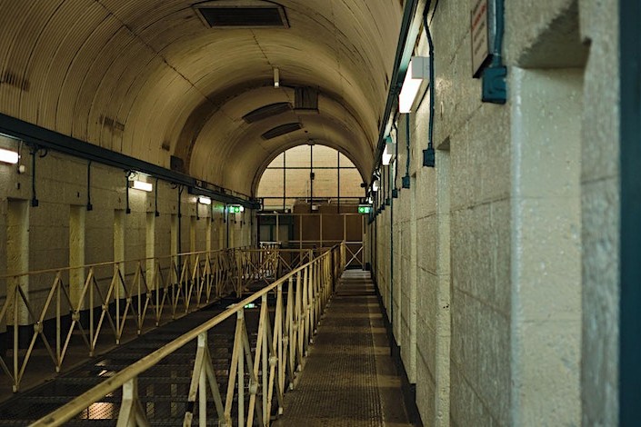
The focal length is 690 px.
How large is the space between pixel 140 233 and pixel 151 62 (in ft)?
11.7

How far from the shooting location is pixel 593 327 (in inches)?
56.1

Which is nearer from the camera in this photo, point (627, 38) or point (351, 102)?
point (627, 38)

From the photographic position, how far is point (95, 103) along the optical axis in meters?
10.5

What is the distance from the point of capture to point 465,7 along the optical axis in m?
2.77

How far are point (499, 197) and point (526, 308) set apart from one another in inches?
15.1

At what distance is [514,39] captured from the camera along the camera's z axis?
2.02 meters

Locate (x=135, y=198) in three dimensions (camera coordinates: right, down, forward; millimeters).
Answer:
(-3450, -279, 12812)

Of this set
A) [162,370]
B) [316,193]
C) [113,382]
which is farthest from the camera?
[316,193]

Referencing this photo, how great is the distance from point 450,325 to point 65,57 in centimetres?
730

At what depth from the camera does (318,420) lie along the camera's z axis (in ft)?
16.9

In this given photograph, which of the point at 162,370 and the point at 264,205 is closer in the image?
the point at 162,370

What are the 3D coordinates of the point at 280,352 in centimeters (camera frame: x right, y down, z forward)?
(-33, 114, 567)

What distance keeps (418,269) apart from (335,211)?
22014mm

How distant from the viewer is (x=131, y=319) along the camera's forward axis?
37.6 ft

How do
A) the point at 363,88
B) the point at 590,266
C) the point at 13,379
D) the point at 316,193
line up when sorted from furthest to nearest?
the point at 316,193 > the point at 363,88 > the point at 13,379 > the point at 590,266

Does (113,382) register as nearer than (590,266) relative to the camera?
No

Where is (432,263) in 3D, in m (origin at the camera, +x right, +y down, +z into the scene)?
(0.64, 0.29, 3.96)

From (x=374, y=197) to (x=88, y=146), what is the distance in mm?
8348

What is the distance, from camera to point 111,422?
5324mm

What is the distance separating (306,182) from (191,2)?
59.8 ft

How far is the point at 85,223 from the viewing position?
34.7 ft

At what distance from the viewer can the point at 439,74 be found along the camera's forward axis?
144 inches
